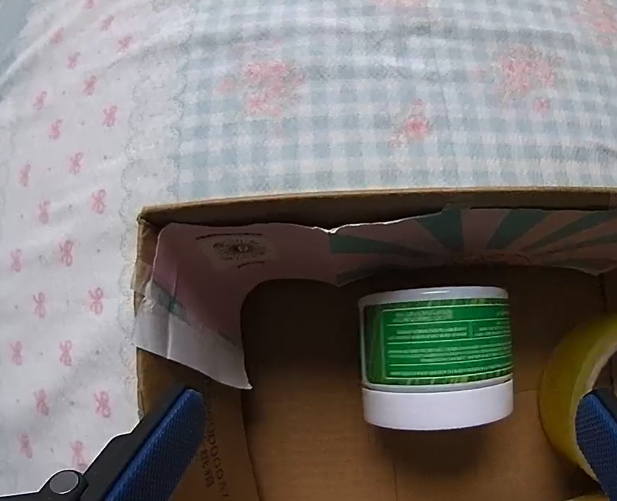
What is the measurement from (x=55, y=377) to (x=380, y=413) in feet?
0.65

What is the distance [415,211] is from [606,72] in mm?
232

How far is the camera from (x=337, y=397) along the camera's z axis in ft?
0.71

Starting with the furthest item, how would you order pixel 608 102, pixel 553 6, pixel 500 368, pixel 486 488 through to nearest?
pixel 553 6, pixel 608 102, pixel 486 488, pixel 500 368

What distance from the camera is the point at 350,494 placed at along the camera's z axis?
0.673 ft

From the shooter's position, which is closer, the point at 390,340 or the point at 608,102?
the point at 390,340

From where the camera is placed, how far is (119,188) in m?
0.26

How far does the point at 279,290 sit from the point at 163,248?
8.7cm

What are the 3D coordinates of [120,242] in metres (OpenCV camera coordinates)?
(-0.114, -0.005, 0.248)

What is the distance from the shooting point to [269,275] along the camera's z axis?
0.21 m

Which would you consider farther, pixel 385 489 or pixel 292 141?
pixel 292 141

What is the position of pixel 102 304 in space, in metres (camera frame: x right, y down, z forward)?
(-0.124, 0.030, 0.241)

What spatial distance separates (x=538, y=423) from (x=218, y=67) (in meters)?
0.29

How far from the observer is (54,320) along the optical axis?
9.50 inches

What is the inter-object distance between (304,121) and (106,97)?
145 millimetres

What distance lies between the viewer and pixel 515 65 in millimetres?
253

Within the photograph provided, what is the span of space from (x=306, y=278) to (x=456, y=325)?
85 millimetres

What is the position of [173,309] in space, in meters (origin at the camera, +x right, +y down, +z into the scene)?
(-0.050, 0.021, 0.155)

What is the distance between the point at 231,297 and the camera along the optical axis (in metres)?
0.21

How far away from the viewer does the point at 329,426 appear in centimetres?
21.3

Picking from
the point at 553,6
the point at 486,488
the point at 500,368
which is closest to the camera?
the point at 500,368

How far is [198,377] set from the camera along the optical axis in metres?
0.17

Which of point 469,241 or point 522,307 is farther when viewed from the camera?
point 522,307
